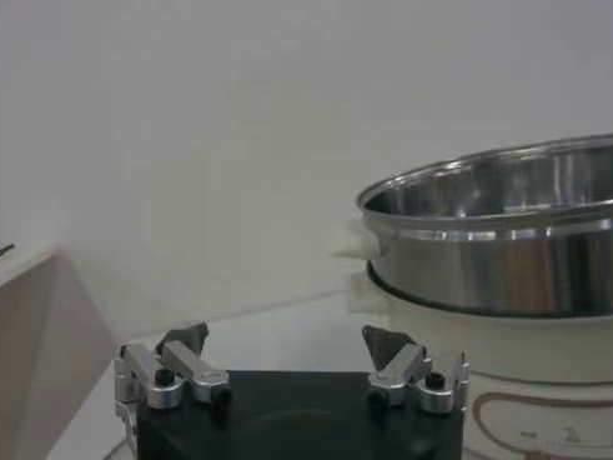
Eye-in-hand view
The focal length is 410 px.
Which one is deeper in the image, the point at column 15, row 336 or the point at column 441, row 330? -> The point at column 15, row 336
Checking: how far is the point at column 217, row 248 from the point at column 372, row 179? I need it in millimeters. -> 294 mm
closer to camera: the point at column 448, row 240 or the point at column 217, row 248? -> The point at column 448, row 240
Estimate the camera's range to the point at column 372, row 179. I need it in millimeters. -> 710 mm
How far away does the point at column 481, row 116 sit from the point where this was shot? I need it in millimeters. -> 695 mm
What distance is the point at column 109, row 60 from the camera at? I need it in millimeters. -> 644 mm
